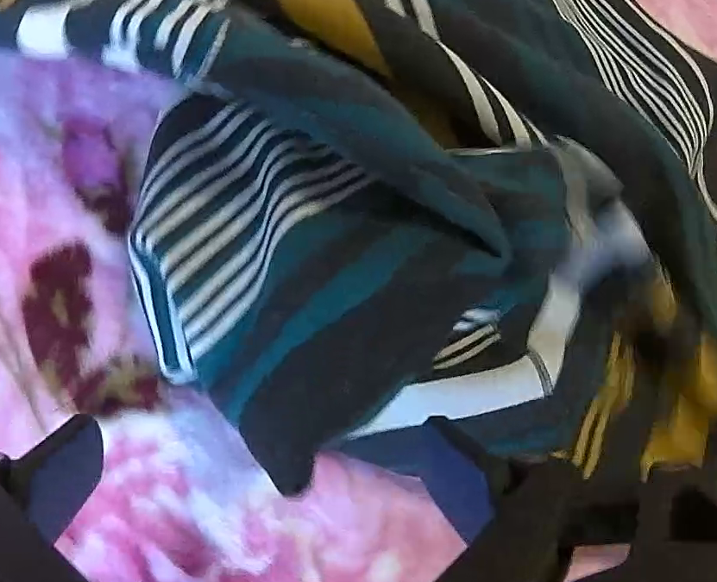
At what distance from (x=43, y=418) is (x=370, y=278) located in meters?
0.120

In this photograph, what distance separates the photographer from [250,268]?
7.96 inches

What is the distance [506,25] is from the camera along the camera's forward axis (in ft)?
1.167

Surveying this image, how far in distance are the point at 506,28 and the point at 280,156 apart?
21.5 centimetres

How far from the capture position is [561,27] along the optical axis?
37.6cm

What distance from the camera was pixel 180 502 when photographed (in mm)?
214

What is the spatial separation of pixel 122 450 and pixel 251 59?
0.455ft

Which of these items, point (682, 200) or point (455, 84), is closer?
point (455, 84)

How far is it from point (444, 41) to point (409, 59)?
3.0cm

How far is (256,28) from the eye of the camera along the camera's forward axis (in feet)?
0.621

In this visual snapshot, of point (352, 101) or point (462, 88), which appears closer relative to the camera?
point (352, 101)

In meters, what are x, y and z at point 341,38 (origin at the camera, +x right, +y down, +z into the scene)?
(-0.005, -0.107, 0.256)

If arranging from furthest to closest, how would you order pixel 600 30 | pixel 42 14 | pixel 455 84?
pixel 600 30 → pixel 455 84 → pixel 42 14

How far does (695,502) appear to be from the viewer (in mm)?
85

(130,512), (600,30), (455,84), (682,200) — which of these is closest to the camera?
(130,512)

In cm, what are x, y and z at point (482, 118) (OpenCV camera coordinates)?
(5.7, -7.6, 27.6)

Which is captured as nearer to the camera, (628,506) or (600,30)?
(628,506)

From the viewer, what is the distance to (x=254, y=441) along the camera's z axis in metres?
0.195

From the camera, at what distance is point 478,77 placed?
0.281 metres

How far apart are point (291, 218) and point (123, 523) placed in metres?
0.120

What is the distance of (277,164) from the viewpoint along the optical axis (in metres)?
0.213

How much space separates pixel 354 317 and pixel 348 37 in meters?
0.129

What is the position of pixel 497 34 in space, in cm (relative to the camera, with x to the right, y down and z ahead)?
(7.4, -12.8, 30.2)
